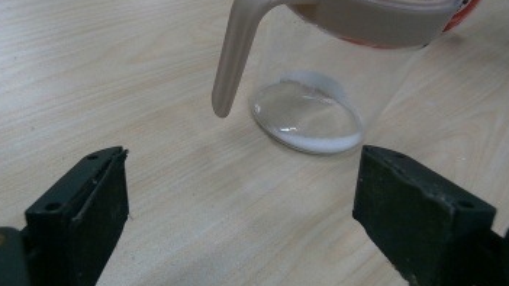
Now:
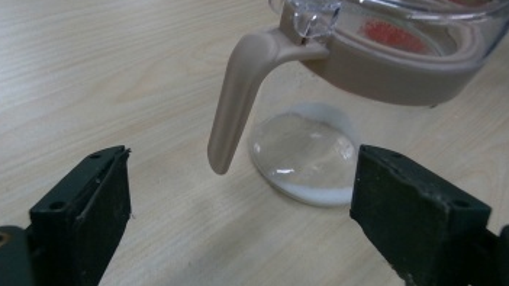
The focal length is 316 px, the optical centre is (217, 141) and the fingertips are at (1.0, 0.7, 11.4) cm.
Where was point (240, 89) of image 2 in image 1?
[241, 30]
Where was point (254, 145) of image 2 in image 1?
[255, 105]
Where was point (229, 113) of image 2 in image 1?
[232, 58]
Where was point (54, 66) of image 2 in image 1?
[70, 31]
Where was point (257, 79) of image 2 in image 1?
[255, 18]
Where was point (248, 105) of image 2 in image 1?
[248, 44]
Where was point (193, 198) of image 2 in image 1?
[198, 142]
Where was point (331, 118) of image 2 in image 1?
[325, 86]
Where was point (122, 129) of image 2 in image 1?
[134, 86]
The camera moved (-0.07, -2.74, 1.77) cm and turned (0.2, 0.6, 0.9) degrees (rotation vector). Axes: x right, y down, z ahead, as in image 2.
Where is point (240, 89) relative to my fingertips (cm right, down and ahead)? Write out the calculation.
Same point in image 1: (241, 30)
Lens distortion: small
Without the rotation = (241, 30) rotated by (-0.2, -0.6, -0.9) degrees = (236, 31)
Parallax in y = 31 - 89 = -58 px
Pixels from centre = 31 - 141 = -110 px
Depth = (focal length · move down - pixels from centre · move ahead) / parallax = (316 · (-2.74) - (-110) · 1.77) / (-58) = (-865.84 - (-194.7)) / (-58) = -671.14 / (-58) = 11.6 cm
Right of the camera = (x - centre x) · depth / focal length = (240 - 217) · 11.6 / 316 = 0.8 cm
Down from the camera = (y - centre y) · depth / focal length = (89 - 141) · 11.6 / 316 = -1.9 cm
From the fingertips = (right, down, depth) - fingertips = (0.8, -1.9, 11.6) - (1.0, 0.7, 11.4) = (-0.2, -2.6, 0.2) cm
Would the fingertips close on that exact spot? no
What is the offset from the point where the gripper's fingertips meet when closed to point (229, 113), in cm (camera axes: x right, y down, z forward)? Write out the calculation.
Same point in image 1: (232, 58)
Lens distortion: small
Without the rotation = (232, 58) rotated by (-0.2, -0.6, -0.9) degrees = (227, 59)
Parallax in y = 59 - 113 = -54 px
Pixels from centre = 59 - 141 = -82 px
Depth = (focal length · move down - pixels from centre · move ahead) / parallax = (316 · (-2.74) - (-82) · 1.77) / (-54) = (-865.84 - (-145.14)) / (-54) = -720.7 / (-54) = 13.3 cm
Right of the camera = (x - centre x) · depth / focal length = (229 - 217) · 13.3 / 316 = 0.5 cm
Down from the camera = (y - centre y) · depth / focal length = (113 - 141) · 13.3 / 316 = -1.2 cm
From the fingertips = (right, down, depth) - fingertips = (0.5, -1.2, 13.3) - (1.0, 0.7, 11.4) = (-0.5, -1.9, 1.9) cm
Would the fingertips close on that exact spot? no
